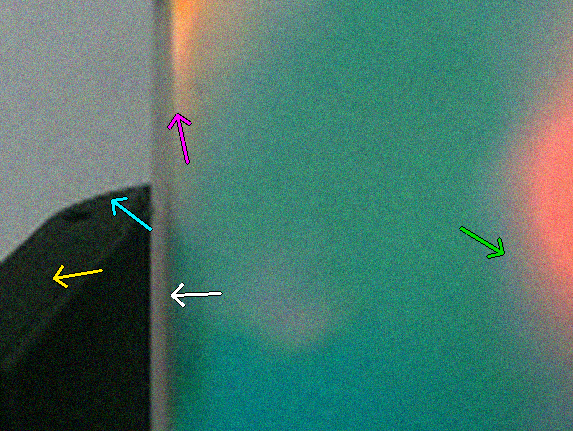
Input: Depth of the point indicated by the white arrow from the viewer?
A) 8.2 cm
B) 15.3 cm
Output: A
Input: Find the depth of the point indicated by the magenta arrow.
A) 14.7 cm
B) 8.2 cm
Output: B
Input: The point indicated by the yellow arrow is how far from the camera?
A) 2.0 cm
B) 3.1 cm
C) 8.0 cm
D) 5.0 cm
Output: C
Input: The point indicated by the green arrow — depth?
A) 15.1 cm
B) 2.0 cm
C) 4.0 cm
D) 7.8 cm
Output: D
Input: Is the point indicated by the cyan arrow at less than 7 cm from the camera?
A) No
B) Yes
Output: A
